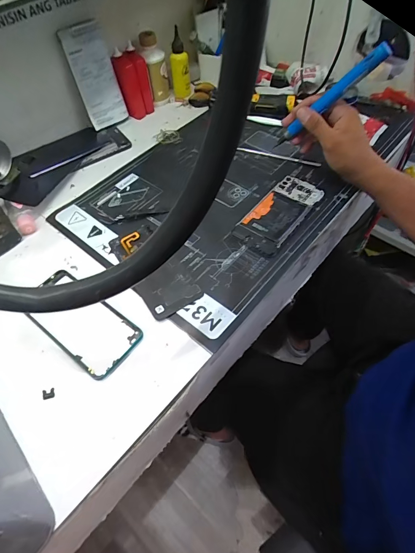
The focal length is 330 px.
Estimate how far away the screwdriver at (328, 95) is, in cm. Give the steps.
Edge pixels: (277, 143), (389, 46)
True span across the line of sight ≈ 20.8 cm
Span in pixels = √((389 − 277)² + (143 − 46)²) = 148 px
Distance from the camera = focal length × true span / span in pixels = 330 × 20.8 / 148 = 46.4 cm
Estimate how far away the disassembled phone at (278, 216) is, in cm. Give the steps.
Edge pixels: (306, 181), (249, 248)
True span across the line of sight ≈ 12.7 cm
Span in pixels = √((306 − 249)² + (248 − 181)²) = 88 px
Distance from the camera = focal length × true span / span in pixels = 330 × 12.7 / 88 = 47.6 cm
